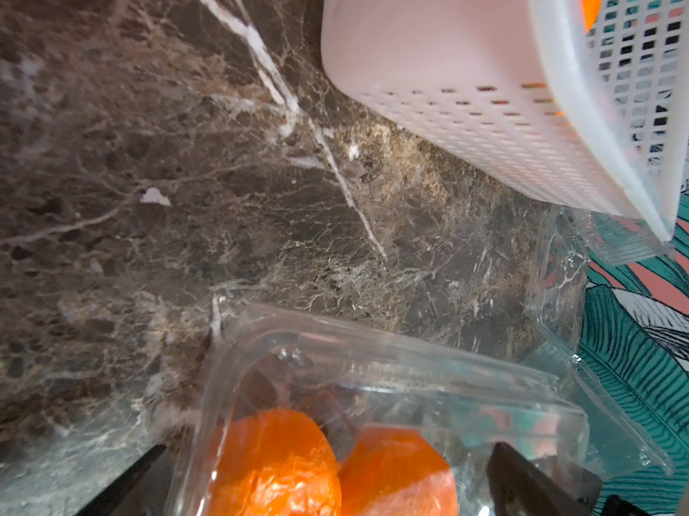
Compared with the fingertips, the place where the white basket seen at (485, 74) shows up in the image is higher.
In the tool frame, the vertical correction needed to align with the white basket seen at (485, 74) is 3.8 inches up.
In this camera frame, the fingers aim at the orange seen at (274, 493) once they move down.
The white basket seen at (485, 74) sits 4.6 inches from the gripper's fingertips.
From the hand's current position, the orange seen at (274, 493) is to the left.
